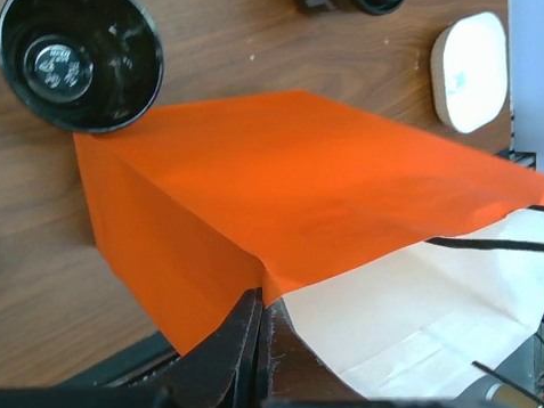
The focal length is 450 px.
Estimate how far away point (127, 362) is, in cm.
40.6
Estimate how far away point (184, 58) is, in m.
0.385
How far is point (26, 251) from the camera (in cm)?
34.0
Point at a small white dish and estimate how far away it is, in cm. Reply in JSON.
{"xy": [471, 71], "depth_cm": 57.7}
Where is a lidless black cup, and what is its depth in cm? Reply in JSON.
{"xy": [81, 51], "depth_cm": 31.9}
